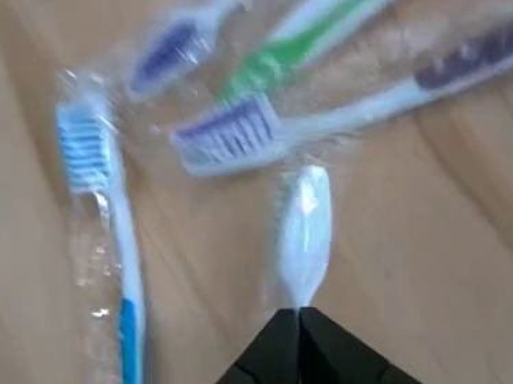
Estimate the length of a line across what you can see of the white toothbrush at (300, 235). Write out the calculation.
Real size ~ 1.4 cm
Opposite edges: (280, 235), (331, 235)
Apparent size = 331 - 280 = 51 px
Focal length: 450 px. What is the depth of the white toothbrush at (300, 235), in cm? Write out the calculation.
Depth = focal length * real size / apparent size = 450 * 1.4 / 51 = 12.4 cm
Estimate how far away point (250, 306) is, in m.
0.132
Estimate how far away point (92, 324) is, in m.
0.157
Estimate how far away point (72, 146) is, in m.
0.137
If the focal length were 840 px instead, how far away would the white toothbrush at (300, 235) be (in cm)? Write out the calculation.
Depth = focal length * real size / apparent size = 840 * 1.4 / 51 = 23.1 cm
